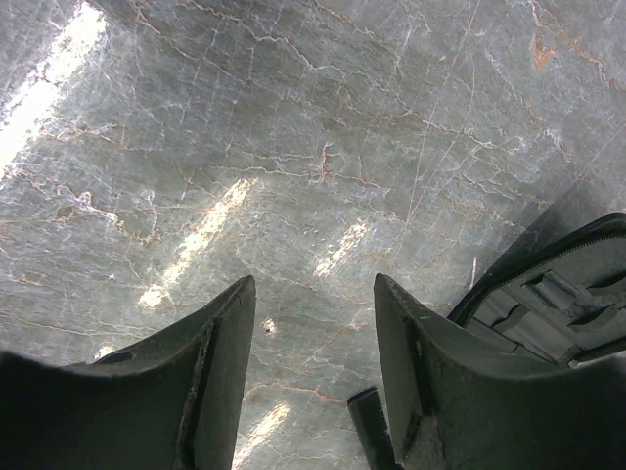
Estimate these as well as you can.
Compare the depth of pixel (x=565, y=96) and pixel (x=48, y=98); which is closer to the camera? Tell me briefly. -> Should be pixel (x=48, y=98).
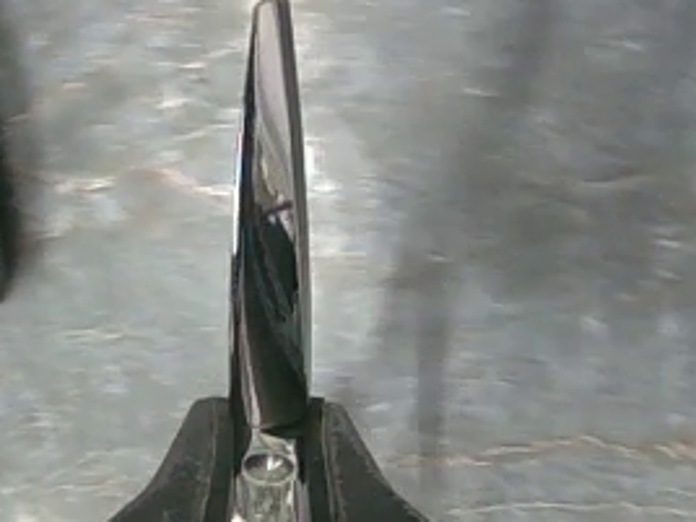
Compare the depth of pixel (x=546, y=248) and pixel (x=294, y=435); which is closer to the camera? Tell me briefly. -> Should be pixel (x=294, y=435).
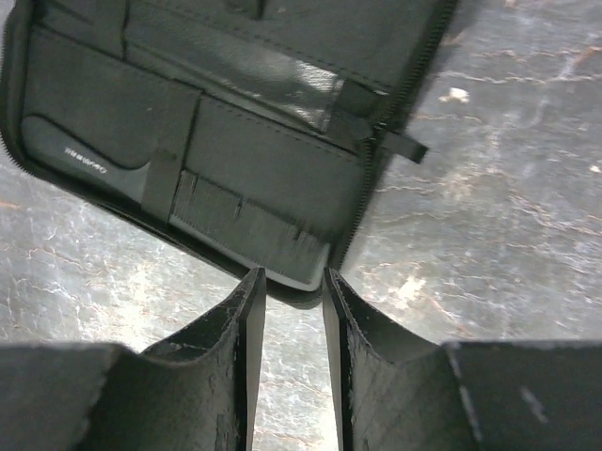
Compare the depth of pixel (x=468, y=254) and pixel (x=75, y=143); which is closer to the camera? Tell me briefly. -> Should be pixel (x=468, y=254).
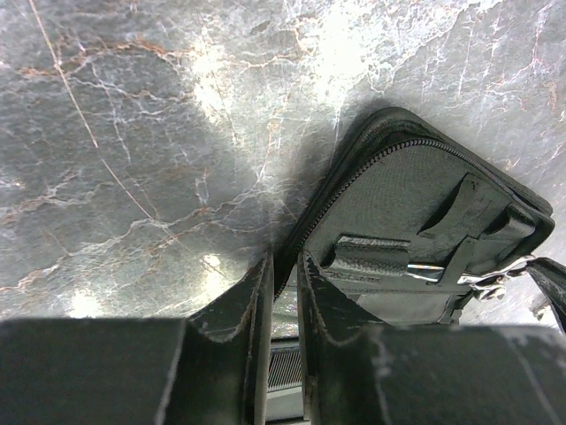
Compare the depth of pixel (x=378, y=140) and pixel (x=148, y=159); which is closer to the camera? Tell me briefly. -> Should be pixel (x=148, y=159).
